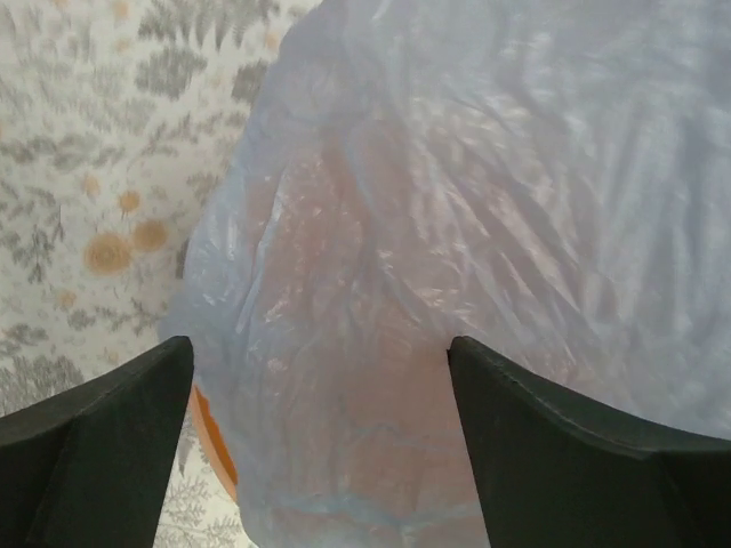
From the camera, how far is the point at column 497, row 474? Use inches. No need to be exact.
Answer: about 4 in
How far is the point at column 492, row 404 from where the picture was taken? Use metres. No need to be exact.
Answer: about 0.12 m
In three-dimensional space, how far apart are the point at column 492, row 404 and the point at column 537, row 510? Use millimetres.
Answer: about 27 mm
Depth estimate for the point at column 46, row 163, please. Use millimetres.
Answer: about 429 mm
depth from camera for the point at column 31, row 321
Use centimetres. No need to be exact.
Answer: about 40 cm
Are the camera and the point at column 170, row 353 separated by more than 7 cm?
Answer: yes
